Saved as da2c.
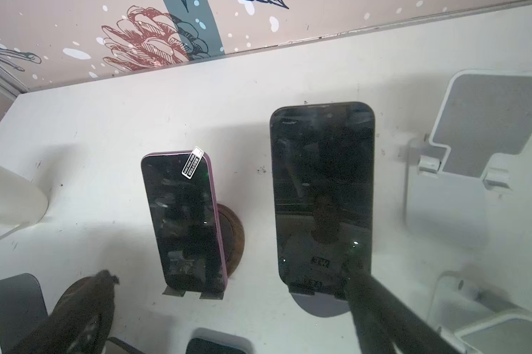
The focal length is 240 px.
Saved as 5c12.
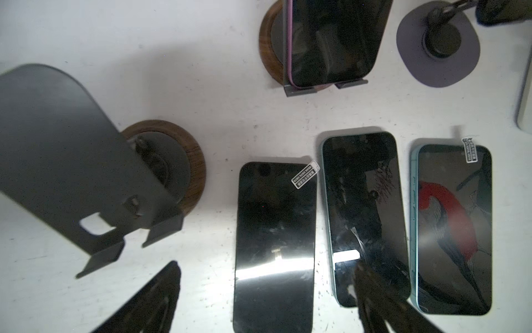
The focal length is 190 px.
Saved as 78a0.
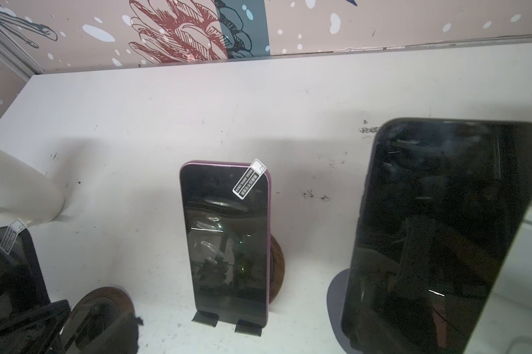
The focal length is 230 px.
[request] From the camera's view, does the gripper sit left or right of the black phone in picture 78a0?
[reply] right
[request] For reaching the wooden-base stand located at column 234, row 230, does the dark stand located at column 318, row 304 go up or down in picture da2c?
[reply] up
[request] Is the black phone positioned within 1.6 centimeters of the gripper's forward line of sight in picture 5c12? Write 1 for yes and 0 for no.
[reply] 0
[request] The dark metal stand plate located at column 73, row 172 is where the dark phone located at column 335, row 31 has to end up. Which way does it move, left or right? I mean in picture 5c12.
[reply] left
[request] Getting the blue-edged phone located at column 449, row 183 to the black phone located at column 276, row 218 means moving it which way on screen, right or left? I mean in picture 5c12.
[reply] left
